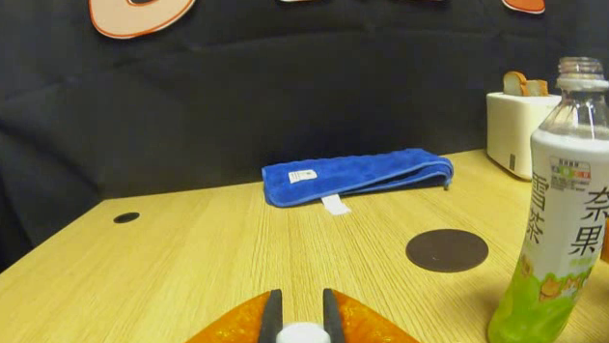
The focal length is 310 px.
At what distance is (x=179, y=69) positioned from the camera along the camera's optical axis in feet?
1.878

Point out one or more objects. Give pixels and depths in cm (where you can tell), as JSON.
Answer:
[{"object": "wooden table", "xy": [164, 273], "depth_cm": 34.9}, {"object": "bottle", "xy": [564, 215]}]

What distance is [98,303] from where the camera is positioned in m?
0.268

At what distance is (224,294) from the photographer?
305 mm

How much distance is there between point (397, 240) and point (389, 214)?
82mm

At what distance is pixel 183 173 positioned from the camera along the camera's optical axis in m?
0.666

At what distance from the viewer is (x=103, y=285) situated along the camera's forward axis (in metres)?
0.309

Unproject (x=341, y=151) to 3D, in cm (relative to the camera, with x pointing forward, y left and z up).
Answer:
(66.0, -7.9, 4.9)

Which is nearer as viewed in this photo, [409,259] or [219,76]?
[409,259]

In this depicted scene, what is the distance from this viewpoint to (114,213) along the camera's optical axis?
22.76 inches

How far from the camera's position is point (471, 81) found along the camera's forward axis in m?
0.581

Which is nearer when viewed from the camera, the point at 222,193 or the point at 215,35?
the point at 215,35

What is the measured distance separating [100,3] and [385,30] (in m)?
0.632

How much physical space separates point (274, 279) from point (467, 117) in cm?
57.2

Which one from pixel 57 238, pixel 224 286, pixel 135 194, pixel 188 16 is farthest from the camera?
pixel 135 194

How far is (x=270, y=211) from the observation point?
0.539m

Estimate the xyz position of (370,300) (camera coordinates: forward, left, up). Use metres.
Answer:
(0.270, -0.063, -0.141)

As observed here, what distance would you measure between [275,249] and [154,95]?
0.456m
